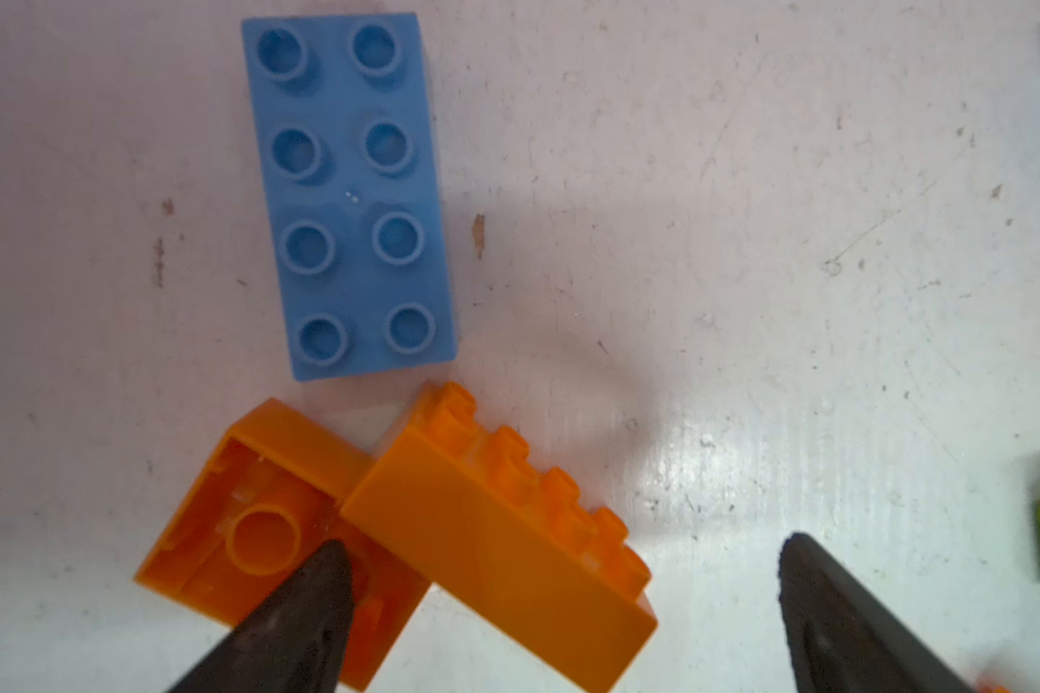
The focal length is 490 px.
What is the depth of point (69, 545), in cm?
10.7
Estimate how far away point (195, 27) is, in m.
0.10
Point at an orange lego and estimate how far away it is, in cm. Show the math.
Location: (484, 523)
Endpoints: (385, 440), (652, 632)
Span in the image = √((652 - 385)² + (632 - 440)²) = 329 px
Physical span ≈ 6.5 cm
Distance = focal length · physical span / span in the image = 490 · 6.5 / 329 = 9.7 cm
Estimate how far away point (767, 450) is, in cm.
13.3
